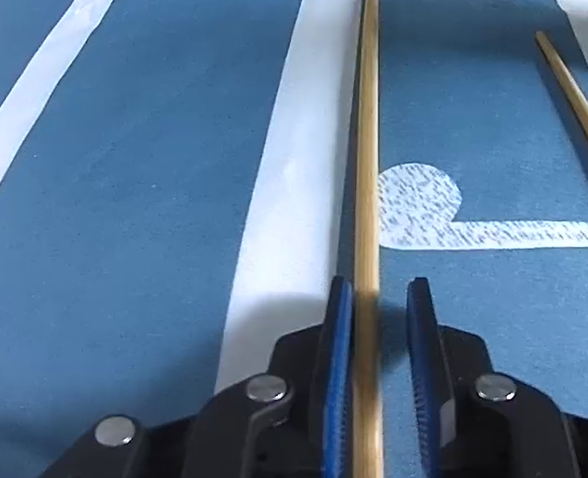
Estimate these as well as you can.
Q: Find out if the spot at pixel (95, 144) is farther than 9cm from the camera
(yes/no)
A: Yes
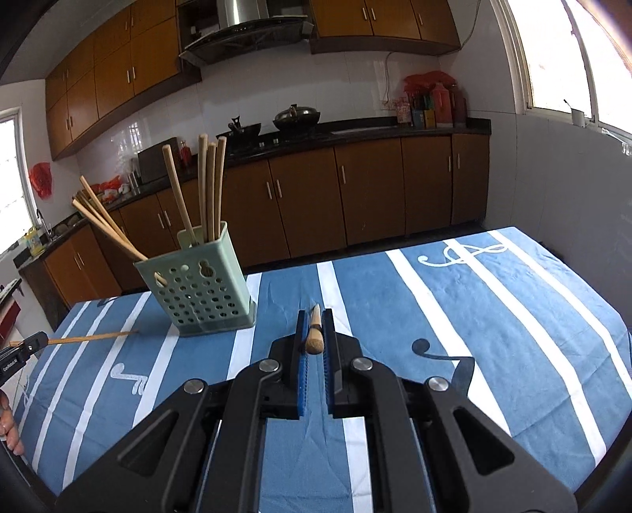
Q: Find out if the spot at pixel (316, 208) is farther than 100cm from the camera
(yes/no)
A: Yes
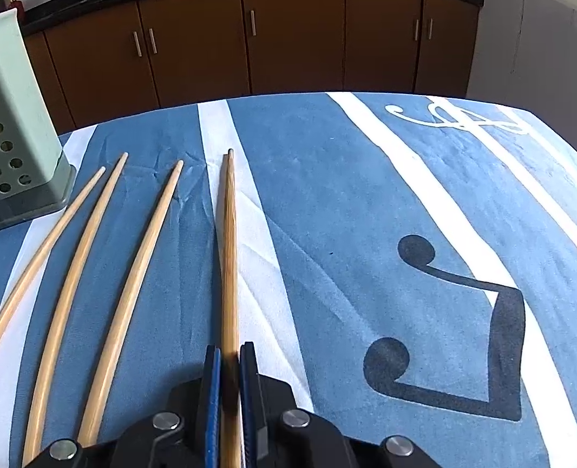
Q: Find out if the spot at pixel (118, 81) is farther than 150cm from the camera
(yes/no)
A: No
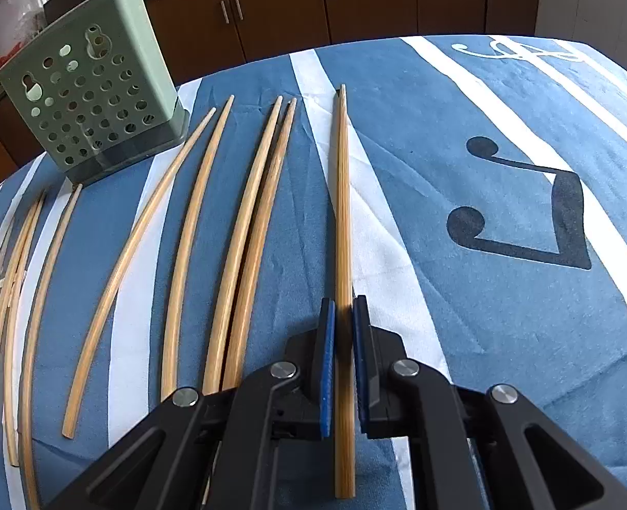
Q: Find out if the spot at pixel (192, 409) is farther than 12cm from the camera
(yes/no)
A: No
